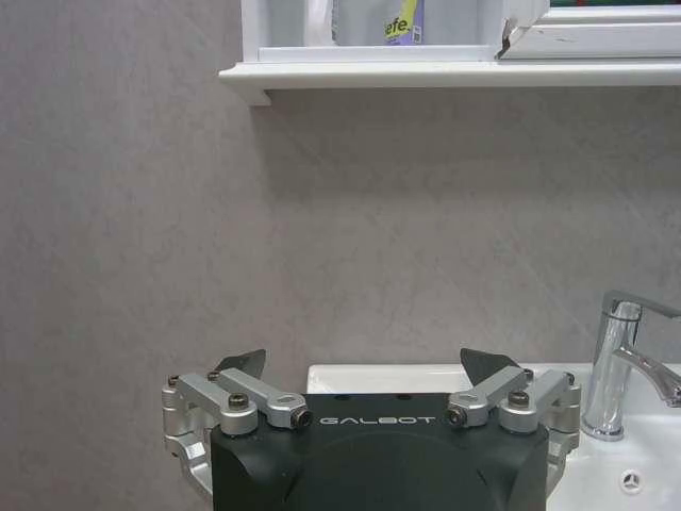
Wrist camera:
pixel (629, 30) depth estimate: 0.426 m
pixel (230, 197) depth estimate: 0.580 m
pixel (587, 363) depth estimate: 0.606 m
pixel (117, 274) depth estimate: 0.603 m
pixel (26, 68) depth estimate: 0.560 m
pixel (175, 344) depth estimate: 0.619 m
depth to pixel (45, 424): 0.647 m
